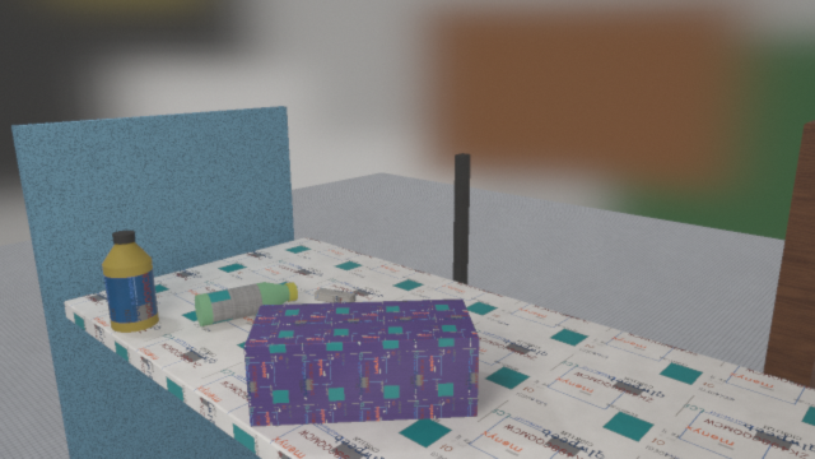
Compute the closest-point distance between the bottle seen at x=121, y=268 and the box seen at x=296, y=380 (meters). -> 0.249
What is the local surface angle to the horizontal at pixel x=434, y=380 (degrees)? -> 90
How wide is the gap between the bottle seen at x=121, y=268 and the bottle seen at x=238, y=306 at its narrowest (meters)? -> 0.055
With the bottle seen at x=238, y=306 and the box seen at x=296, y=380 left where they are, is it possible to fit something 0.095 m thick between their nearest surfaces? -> yes
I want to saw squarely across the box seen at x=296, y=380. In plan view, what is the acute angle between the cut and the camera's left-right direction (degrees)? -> 86
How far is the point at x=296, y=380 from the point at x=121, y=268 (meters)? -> 0.373
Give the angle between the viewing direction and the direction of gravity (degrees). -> 74
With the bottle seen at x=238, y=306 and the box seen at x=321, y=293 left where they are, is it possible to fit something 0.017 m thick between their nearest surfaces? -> yes
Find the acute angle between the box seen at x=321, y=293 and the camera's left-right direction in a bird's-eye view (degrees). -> 22
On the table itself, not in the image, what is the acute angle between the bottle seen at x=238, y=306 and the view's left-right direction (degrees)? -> 31
